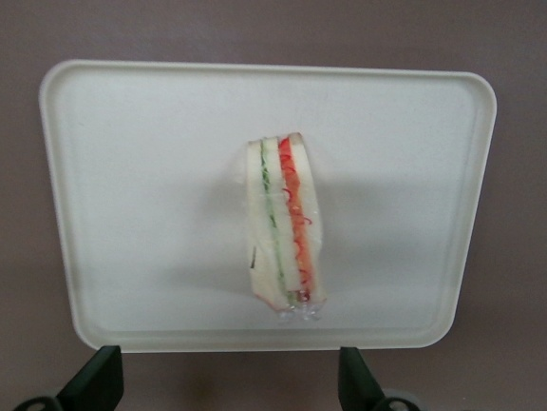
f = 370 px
Hey, how wide's the tray at <145, 137> in m? Just the number. Answer: 0.268
What's the end-to-end length of the tray at <145, 137> in m? Just the number. Answer: 0.382
